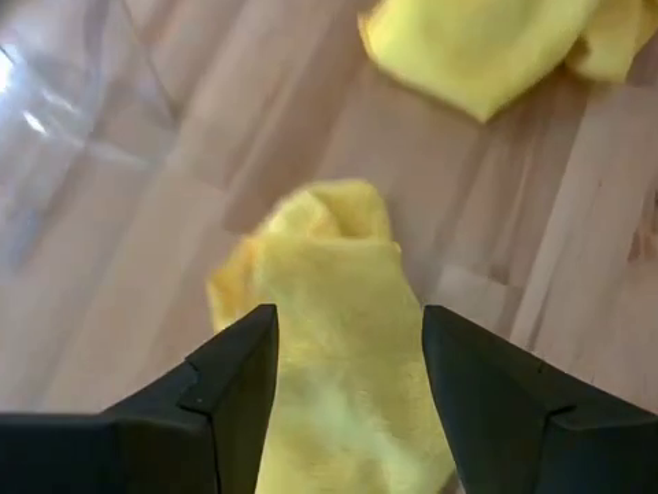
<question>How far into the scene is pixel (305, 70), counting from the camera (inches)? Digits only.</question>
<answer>11.2</answer>
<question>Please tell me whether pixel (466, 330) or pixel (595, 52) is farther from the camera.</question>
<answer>pixel (595, 52)</answer>
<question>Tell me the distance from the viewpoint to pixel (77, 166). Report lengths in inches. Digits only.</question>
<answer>10.8</answer>
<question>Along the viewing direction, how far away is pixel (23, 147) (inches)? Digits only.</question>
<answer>11.0</answer>
